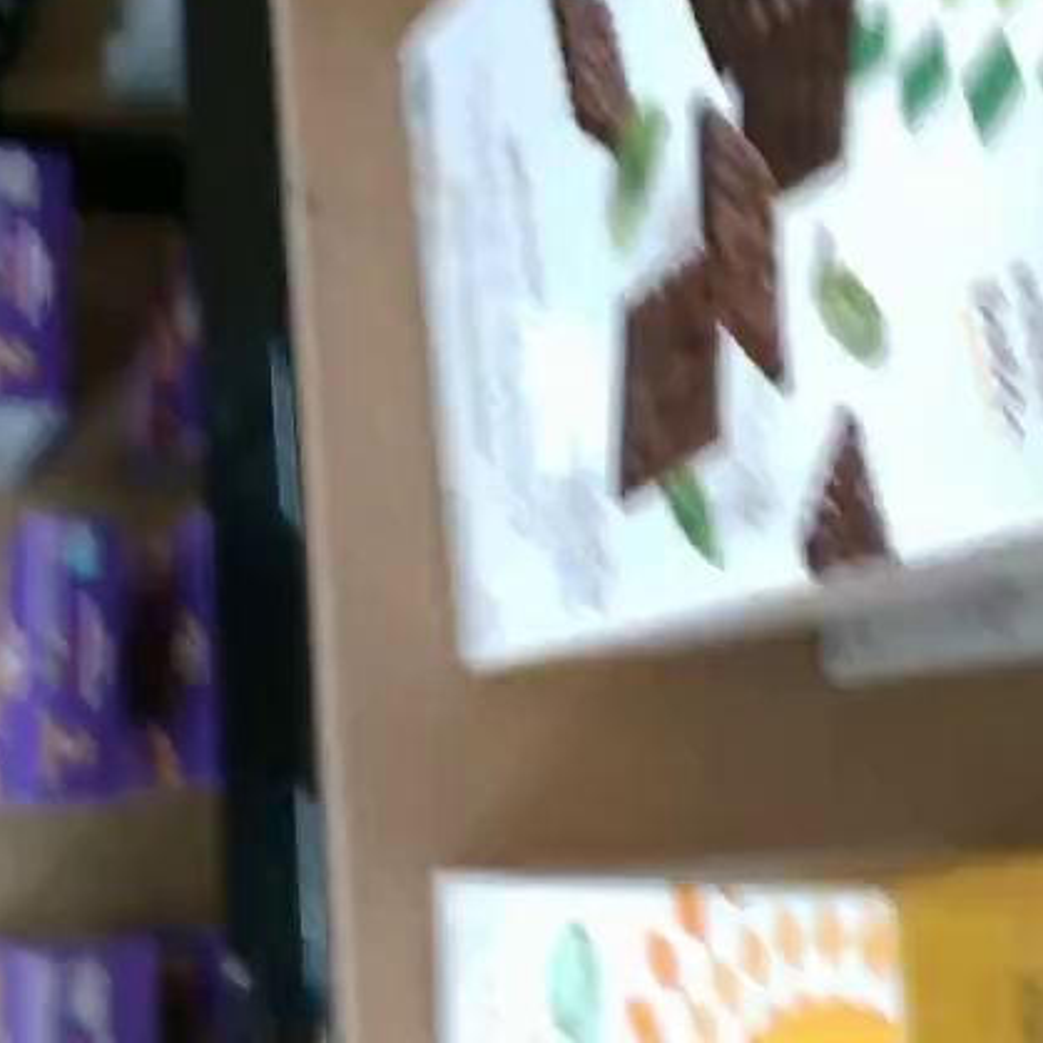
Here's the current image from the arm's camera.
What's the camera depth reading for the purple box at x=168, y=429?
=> The depth is 86.5cm.
